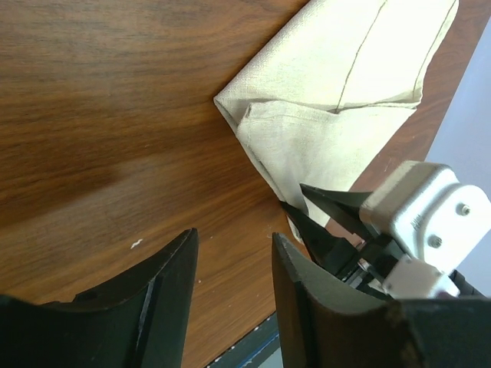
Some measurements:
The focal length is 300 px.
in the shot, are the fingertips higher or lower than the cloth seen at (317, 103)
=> Lower.
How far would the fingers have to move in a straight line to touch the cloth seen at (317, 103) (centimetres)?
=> 16.0 cm.
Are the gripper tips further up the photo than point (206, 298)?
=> Yes.
